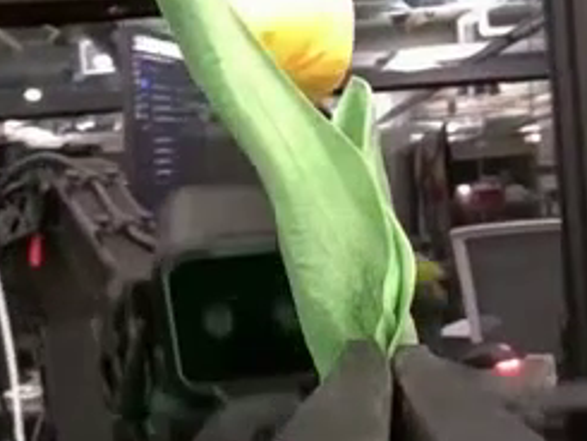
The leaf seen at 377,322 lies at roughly 11.4 cm from the camera.
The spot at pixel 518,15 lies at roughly 339.0 cm from the camera.
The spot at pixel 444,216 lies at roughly 344.9 cm from the camera.
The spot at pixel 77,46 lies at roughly 340.6 cm from the camera.
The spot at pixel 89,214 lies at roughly 44.9 cm from the camera.
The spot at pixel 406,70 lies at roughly 343.9 cm from the camera.
